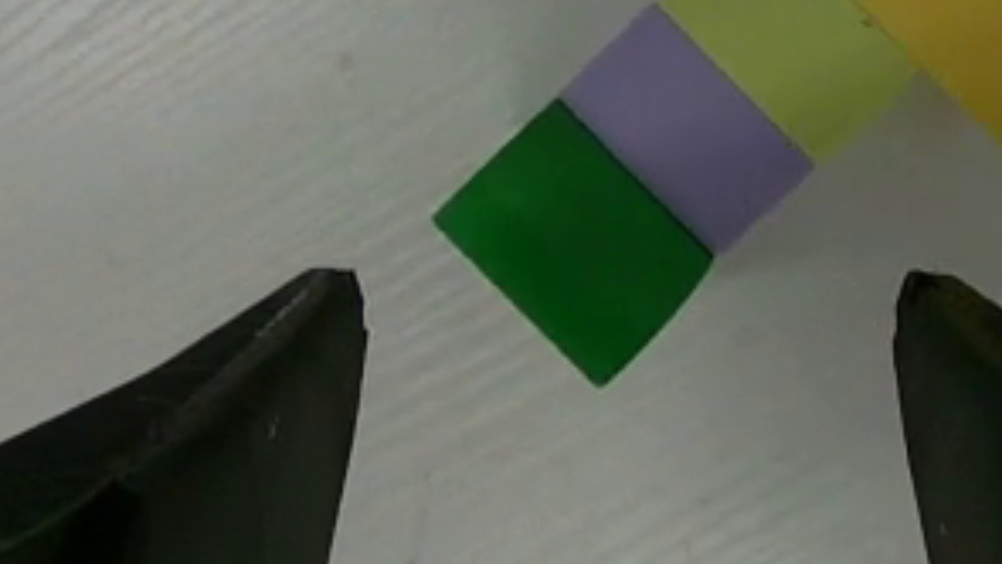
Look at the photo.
For the purple lego at column 660, row 107 to be kept by the crop, which half of the frame should be trimmed off, left or right?
(A) right
(B) left

(B)

Which direction, right or left, must x grow across the image so that the lime brick at column 759, row 5 gets a larger x than the green lego brick at column 555, row 222?
(A) right
(B) left

(A)

Pushing the green lego brick at column 555, row 222 over toward the lime brick at column 759, row 5: right or left, camera view?
(A) left
(B) right

(B)

